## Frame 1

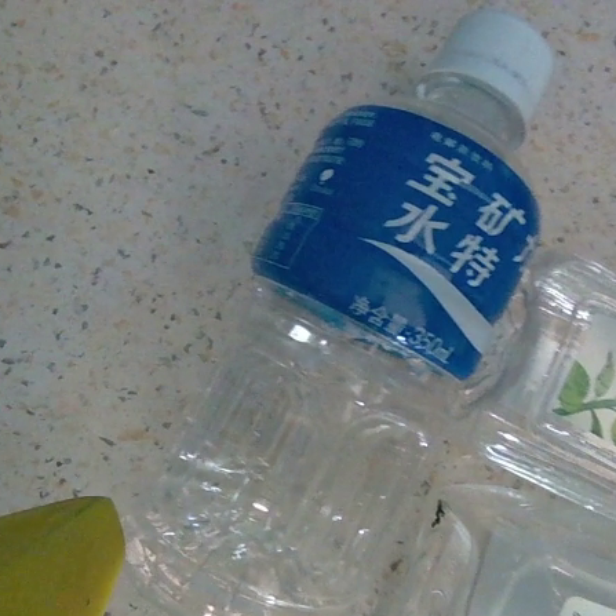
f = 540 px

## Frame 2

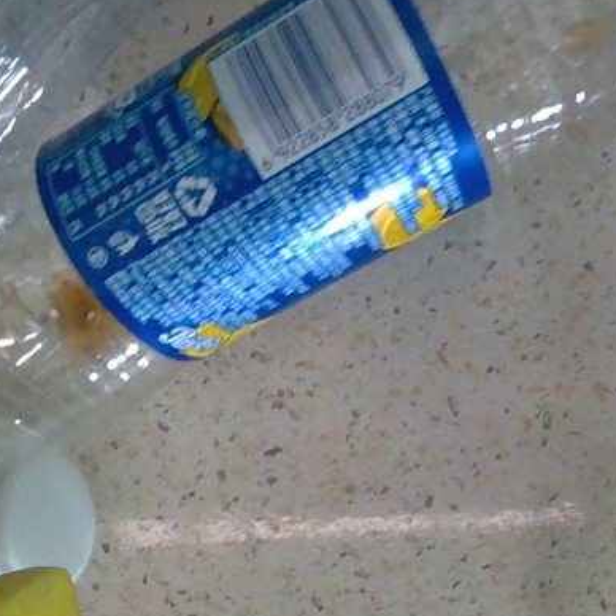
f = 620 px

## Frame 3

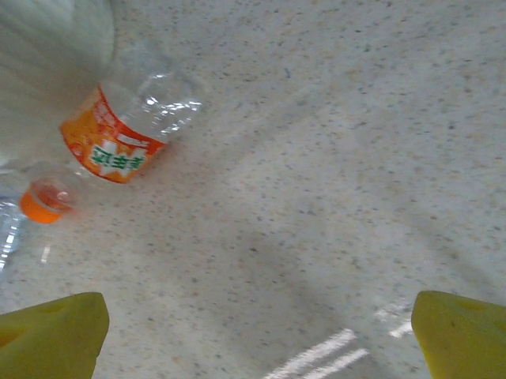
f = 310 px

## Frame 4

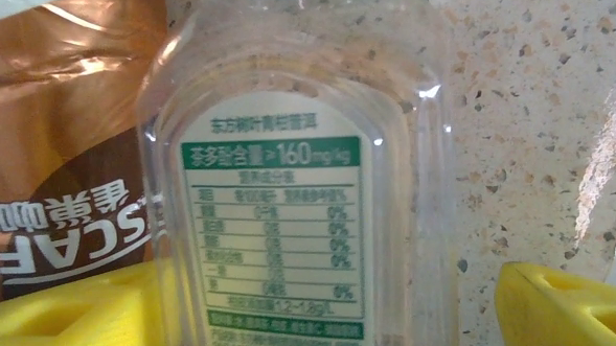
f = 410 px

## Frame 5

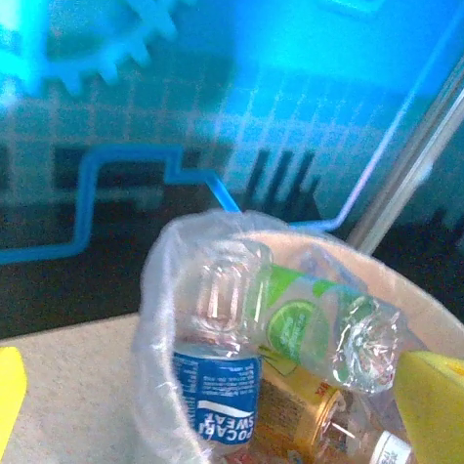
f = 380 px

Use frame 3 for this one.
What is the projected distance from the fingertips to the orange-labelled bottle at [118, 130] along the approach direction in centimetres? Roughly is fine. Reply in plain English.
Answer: Roughly 12 centimeters ahead of the tips.
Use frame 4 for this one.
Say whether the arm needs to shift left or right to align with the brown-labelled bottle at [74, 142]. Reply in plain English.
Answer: Left for the brown-labelled bottle at [74, 142].
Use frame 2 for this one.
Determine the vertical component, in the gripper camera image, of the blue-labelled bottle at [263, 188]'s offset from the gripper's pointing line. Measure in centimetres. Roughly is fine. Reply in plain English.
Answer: I'd say 5 centimeters up.
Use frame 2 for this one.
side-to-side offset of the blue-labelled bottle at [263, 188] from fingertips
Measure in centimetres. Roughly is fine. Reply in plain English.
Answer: Roughly 2 centimeters left.
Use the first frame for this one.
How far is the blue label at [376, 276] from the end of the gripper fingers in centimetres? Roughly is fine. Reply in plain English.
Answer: Looks like 5 centimeters.
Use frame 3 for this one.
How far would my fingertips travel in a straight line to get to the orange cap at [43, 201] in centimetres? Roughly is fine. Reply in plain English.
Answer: The gap is 20 centimeters.
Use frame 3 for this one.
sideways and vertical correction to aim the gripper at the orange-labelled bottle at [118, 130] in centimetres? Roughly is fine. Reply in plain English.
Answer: 8 centimeters left and 2 centimeters up.
